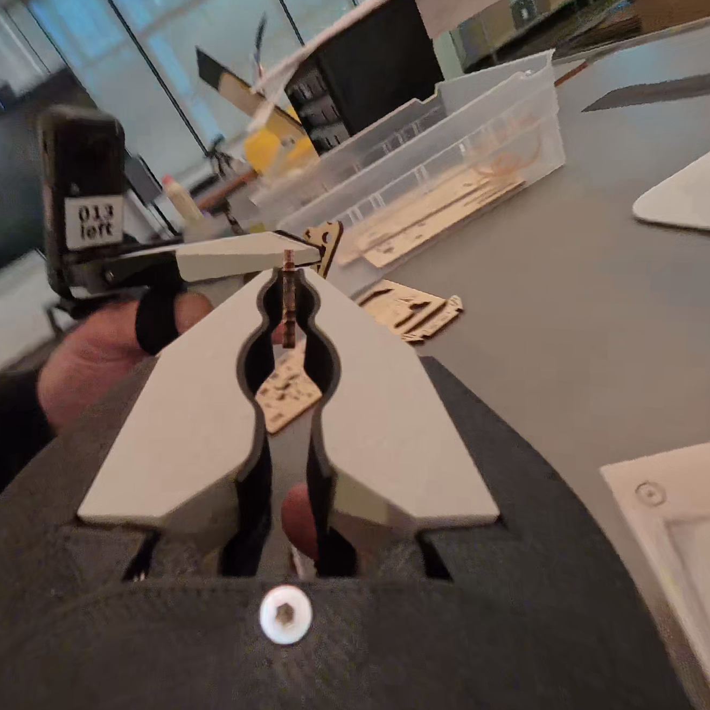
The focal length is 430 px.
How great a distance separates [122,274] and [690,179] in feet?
1.219

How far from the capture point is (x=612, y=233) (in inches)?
12.76

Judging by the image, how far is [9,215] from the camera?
113.43 inches

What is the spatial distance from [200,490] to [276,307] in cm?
6.2

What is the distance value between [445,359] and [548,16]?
19.111 ft

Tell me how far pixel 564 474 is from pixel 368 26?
62.6 cm

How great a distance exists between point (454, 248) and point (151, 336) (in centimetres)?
29.9

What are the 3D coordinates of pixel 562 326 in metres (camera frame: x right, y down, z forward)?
(0.118, -0.019, 0.277)

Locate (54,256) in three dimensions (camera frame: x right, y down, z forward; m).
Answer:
(-0.183, -0.060, 0.233)

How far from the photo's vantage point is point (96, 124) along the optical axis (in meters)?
0.214

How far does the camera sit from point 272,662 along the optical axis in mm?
48

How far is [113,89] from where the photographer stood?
3.897 meters

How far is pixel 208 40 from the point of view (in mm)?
4041

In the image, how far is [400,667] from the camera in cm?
5.0

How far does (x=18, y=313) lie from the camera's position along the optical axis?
12.996 ft

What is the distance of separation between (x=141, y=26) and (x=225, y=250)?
528.4 cm

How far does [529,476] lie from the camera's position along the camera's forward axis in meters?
0.077

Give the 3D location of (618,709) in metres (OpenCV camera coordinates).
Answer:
(0.025, 0.034, 0.051)
